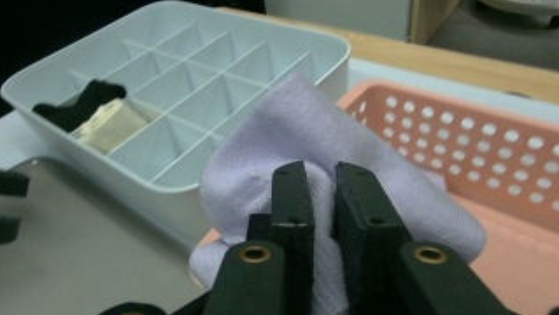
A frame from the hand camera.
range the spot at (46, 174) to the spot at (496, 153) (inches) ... 17.0
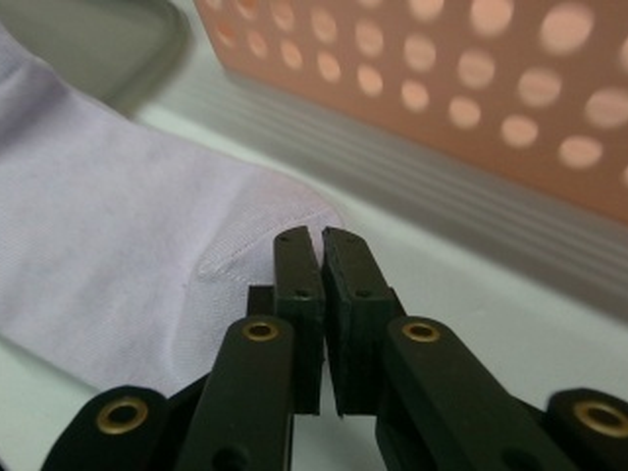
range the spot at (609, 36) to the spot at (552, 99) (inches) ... 0.7
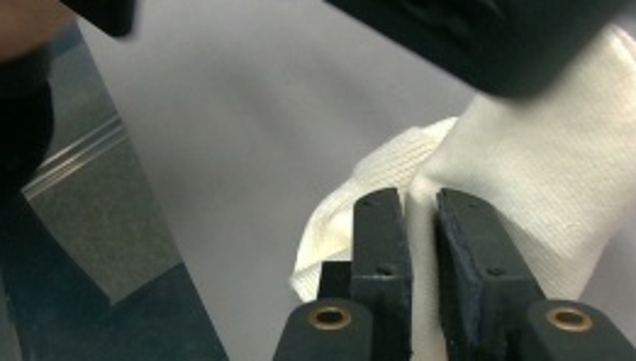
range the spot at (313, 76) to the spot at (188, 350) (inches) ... 4.0
